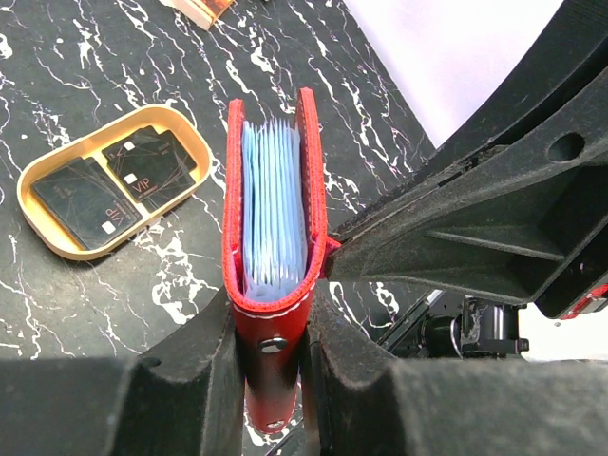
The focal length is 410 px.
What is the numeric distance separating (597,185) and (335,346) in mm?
104

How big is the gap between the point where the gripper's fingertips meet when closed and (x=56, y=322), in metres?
0.32

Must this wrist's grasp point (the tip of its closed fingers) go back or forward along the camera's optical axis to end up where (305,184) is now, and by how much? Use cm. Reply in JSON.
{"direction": "back", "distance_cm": 4.6}

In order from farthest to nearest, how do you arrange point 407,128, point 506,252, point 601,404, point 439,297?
point 407,128
point 439,297
point 506,252
point 601,404

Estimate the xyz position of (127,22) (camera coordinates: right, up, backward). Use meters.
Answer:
(-0.216, 0.252, -0.491)

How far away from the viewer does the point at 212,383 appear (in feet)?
0.20

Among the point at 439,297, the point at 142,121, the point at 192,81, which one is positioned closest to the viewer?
the point at 142,121

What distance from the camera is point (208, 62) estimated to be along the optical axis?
0.54 metres

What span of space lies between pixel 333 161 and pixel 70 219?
0.36 metres

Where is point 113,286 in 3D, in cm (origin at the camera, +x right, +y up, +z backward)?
(-19.1, -5.9, -40.0)

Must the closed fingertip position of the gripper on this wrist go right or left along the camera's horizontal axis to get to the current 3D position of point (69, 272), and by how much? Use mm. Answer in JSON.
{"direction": "left", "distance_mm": 216}

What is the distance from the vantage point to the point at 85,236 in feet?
1.25

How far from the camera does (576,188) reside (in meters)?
0.14

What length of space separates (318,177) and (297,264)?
0.02 metres

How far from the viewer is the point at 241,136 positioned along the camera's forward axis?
0.366 ft

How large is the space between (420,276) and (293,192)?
0.234ft

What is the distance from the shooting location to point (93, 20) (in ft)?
1.53

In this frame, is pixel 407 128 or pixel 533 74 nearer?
pixel 533 74

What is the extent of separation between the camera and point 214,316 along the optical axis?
9.7cm

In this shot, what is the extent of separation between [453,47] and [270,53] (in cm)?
30.3

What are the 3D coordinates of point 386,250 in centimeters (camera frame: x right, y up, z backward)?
(2.7, -0.8, -13.9)

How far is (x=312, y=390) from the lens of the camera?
0.267 feet

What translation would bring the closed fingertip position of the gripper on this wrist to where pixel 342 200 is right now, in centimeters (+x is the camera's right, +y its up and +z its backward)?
(6.5, 5.7, -43.8)

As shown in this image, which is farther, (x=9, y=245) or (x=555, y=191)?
(x=9, y=245)

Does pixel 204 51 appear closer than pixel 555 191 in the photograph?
No

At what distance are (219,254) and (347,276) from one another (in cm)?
34.3

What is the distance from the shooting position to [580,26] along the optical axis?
0.12 meters
